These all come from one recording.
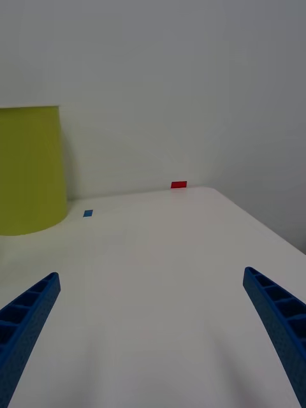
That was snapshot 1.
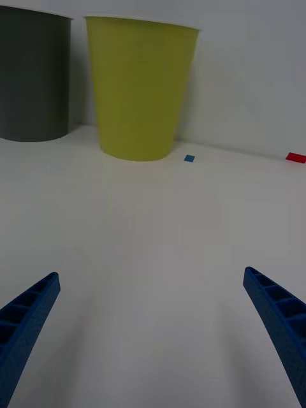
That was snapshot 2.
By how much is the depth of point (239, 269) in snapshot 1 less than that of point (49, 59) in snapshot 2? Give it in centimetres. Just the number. 11.6
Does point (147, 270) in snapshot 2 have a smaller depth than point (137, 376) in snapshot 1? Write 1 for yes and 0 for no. 0
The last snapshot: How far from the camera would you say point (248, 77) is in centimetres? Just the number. 52.4
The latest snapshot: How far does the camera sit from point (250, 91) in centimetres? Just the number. 53.8
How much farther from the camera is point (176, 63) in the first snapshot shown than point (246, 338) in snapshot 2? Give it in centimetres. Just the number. 36.4
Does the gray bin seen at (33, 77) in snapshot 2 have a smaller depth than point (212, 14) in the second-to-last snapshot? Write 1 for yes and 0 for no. 1
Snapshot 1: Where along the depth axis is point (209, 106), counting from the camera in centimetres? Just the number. 62.4
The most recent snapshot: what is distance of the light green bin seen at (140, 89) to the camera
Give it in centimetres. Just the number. 41.9
